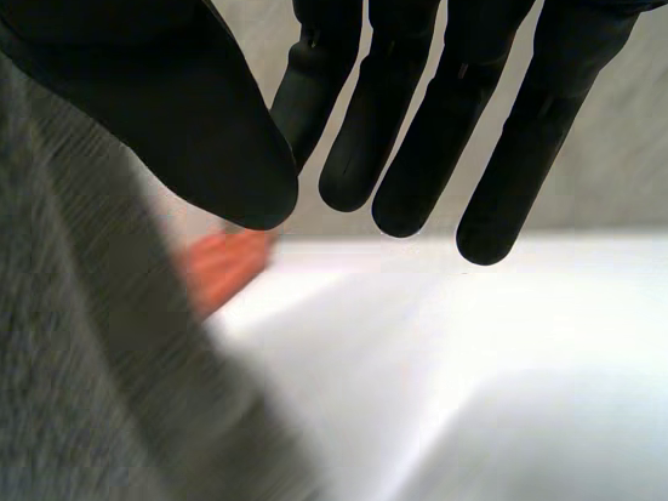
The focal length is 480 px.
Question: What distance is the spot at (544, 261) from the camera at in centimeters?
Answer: 47.1

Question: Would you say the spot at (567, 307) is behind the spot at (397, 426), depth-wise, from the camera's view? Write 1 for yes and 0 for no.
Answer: 1

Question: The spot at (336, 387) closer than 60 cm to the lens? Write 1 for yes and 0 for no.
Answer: 1

